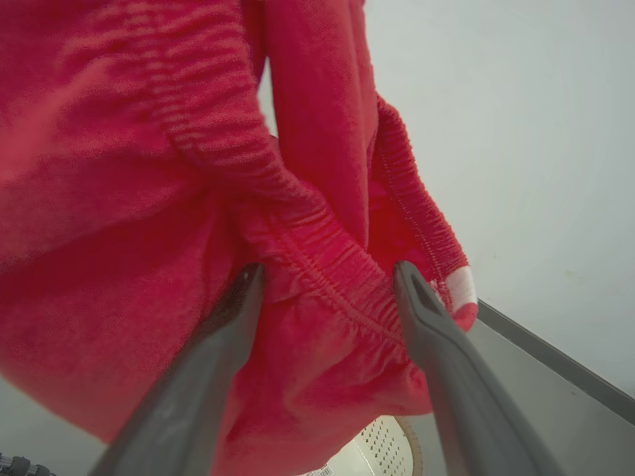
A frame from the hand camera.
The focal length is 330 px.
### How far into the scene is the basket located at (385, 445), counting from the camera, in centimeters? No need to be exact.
43

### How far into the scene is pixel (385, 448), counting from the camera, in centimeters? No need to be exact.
43

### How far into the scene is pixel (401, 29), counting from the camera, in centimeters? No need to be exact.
63

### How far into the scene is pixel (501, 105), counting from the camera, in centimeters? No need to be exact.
51

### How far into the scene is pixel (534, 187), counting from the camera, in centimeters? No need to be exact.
51

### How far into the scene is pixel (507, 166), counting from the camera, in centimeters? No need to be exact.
54

